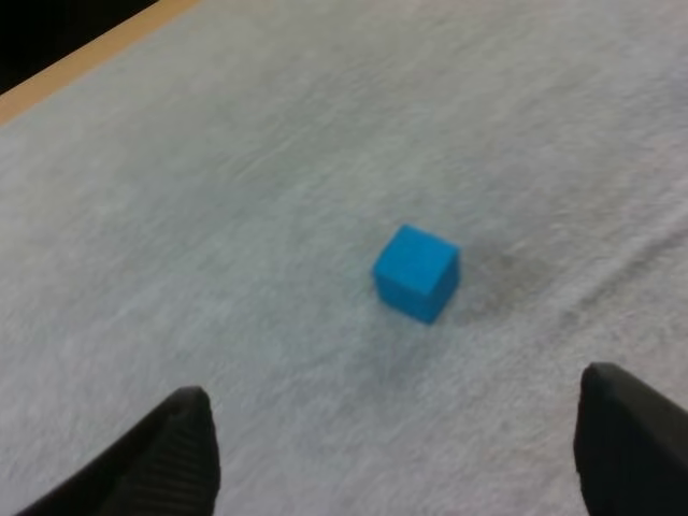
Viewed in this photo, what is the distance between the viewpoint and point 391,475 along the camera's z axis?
0.330 meters

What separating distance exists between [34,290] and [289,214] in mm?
172

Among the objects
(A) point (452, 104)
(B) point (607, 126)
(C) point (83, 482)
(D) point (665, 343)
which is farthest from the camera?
(A) point (452, 104)

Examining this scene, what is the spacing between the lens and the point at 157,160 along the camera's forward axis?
0.466 meters

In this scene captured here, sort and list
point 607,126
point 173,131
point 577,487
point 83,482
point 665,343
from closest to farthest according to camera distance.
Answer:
point 83,482
point 577,487
point 665,343
point 607,126
point 173,131

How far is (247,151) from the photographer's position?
1.494 ft

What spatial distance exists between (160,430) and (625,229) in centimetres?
34.4

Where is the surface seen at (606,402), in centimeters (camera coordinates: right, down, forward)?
(3.4, 1.8, 8.9)

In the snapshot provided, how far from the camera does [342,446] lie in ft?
1.122

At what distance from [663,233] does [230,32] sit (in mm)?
352

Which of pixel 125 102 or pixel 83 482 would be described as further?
pixel 125 102

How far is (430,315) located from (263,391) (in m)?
0.102

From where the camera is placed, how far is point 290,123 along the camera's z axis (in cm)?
46.1

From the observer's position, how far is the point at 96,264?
1.407 feet

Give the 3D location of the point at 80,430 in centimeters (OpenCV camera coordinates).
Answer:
(-15.6, 9.1, 37.3)

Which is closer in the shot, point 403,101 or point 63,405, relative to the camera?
point 63,405

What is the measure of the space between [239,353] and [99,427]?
0.087 metres

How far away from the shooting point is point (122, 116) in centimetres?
49.4

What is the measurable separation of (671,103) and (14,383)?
43.7 centimetres

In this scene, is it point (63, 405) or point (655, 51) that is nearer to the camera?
point (63, 405)

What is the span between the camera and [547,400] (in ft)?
1.100

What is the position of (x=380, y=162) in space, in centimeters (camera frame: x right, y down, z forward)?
(1.5, -7.0, 43.1)

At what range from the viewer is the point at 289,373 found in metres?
0.367
